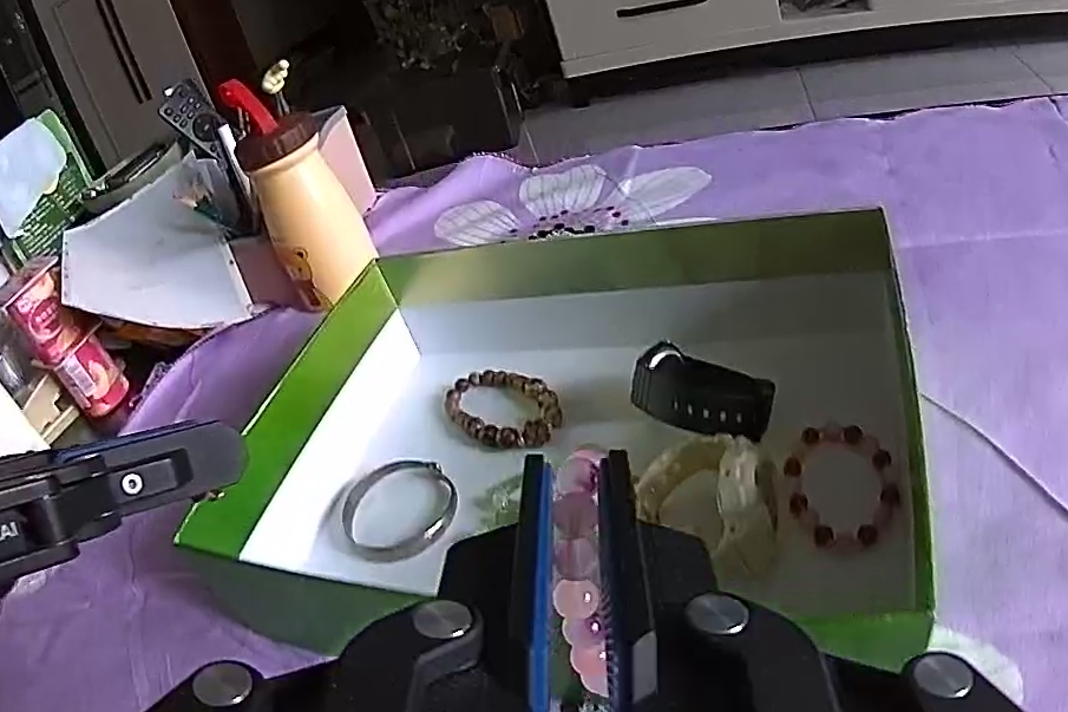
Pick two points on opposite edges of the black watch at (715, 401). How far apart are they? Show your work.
Physical size ≈ 6.3 cm
Edges: (634, 369), (769, 422)
Size in pixels = √((769 − 634)² + (422 − 369)²) = 145 px
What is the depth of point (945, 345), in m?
0.327
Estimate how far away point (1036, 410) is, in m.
0.276
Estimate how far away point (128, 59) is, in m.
2.414
